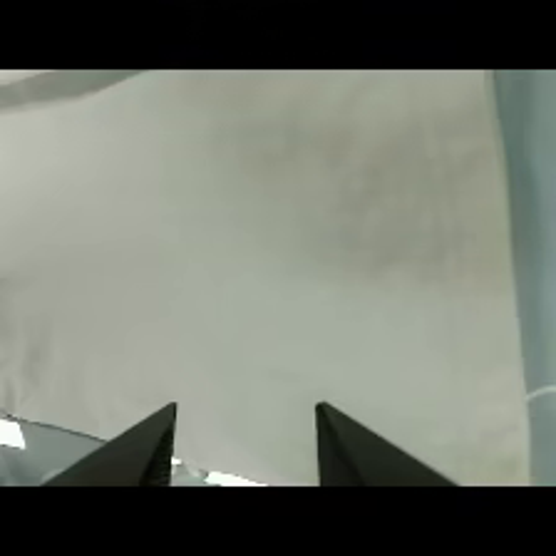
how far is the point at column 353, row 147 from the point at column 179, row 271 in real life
roughly 11.1 centimetres
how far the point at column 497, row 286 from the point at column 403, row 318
Approximately 3.7 centimetres.
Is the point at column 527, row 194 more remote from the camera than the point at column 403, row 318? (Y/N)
N
